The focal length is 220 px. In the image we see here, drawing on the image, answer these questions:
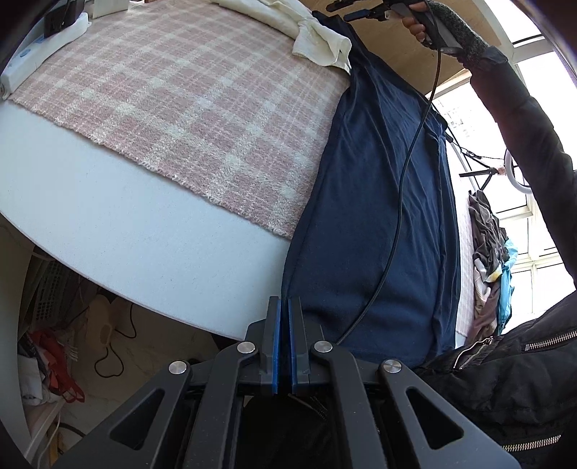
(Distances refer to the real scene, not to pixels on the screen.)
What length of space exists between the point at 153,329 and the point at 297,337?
0.879 m

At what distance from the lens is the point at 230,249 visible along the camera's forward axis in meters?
0.127

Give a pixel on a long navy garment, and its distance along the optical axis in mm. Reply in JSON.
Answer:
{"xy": [372, 217], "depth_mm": 196}

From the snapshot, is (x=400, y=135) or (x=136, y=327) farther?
(x=136, y=327)

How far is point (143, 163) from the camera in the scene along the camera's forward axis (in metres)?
0.105

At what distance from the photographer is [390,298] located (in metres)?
0.195

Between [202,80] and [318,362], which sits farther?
[202,80]

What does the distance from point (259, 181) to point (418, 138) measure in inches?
13.91

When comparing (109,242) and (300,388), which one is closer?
(300,388)

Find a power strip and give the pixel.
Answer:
(46,46)

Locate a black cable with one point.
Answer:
(406, 162)

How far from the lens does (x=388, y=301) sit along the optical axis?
0.632ft

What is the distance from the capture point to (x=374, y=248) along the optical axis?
0.189 meters

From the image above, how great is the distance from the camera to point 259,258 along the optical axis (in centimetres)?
13.5

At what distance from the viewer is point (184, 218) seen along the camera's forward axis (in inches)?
4.54

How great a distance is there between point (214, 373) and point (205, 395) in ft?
0.035

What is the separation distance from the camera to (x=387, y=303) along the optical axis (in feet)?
0.629

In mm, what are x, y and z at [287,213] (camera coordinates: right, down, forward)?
(1, -21, 152)

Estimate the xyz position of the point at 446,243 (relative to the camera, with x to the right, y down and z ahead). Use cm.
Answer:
(26.3, 0.0, 29.5)

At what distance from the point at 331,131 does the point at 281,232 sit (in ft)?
0.394

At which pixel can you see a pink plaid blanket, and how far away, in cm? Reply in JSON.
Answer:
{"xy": [179, 108], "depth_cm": 12.1}
